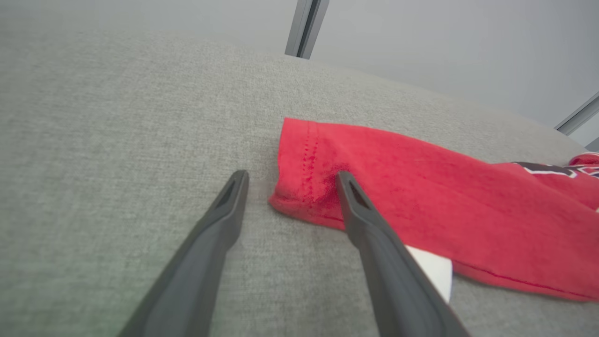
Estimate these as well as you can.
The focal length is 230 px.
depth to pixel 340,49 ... 55 cm
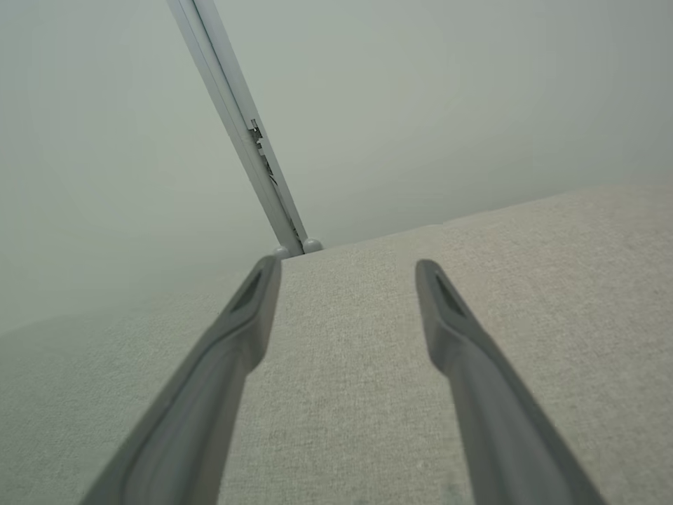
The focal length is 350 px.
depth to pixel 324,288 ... 34 cm
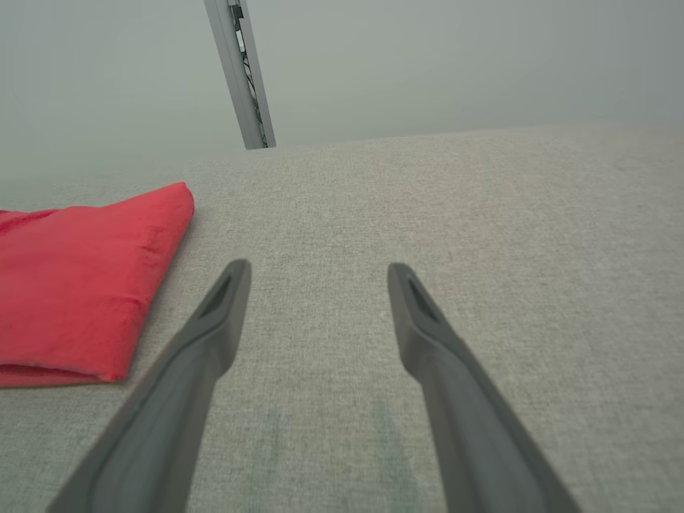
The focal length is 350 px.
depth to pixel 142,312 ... 18 cm
